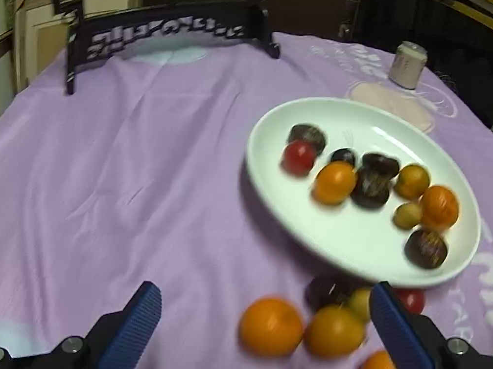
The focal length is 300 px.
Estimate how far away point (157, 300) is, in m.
0.109
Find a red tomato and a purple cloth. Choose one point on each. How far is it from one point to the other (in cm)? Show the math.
Red tomato: pixel (297, 160), depth ≈ 27.9 cm
Purple cloth: pixel (118, 184), depth ≈ 25.8 cm
Difference in the image plane ≈ 16.9 cm
Depth difference = 27.9 − 25.8 = 2.1 cm
Straight-line distance = √(difference in the image plane² + depth difference²) = √(16.9² + 2.1²) = 17.0 cm
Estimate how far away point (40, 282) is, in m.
0.181
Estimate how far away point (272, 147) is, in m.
0.300
